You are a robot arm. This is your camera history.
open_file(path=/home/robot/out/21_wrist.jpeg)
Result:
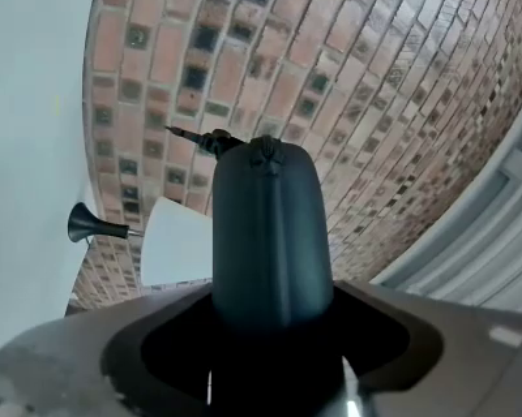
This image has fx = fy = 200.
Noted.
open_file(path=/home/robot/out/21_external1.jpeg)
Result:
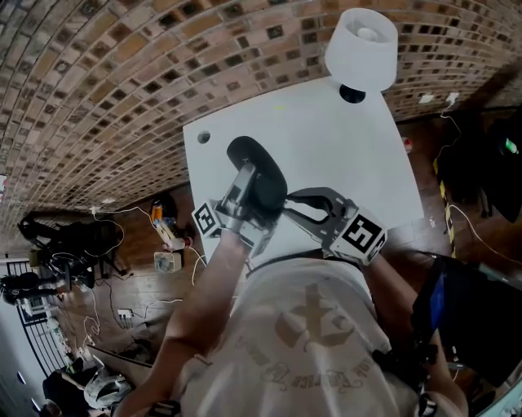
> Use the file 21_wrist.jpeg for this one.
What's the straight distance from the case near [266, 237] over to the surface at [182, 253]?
~14.9 inches.
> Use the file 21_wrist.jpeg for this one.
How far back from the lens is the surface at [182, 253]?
~16.3 inches.
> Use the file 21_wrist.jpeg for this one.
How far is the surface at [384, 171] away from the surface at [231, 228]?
~26.3 inches.
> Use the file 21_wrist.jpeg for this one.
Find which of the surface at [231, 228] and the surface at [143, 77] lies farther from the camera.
The surface at [143, 77].
